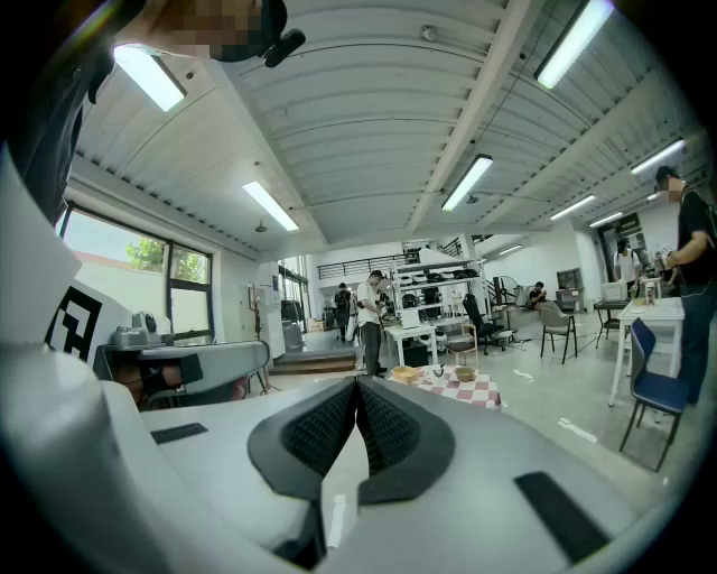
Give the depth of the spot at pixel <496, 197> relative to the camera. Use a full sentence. The photo places the spot at pixel <496, 197> at a depth of 2.66 m.
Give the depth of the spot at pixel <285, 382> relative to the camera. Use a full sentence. The photo places the spot at pixel <285, 382> at a depth of 2.66 m.
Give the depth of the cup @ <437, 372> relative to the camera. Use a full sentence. The photo places the cup @ <437, 372> at a depth of 0.80 m.
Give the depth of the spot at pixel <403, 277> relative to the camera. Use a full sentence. The photo places the spot at pixel <403, 277> at a depth of 3.38 m.
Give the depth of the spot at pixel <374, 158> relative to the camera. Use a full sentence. The photo places the spot at pixel <374, 158> at a depth of 1.76 m.
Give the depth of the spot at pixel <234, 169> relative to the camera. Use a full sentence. The photo places the spot at pixel <234, 169> at a depth of 1.46 m.
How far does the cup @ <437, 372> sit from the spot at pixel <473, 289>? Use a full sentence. Taking depth into account, the spot at pixel <473, 289> and the cup @ <437, 372> are 3.75 m apart.
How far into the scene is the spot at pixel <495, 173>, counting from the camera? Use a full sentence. In camera coordinates, the spot at pixel <495, 173> has a depth of 1.94 m.
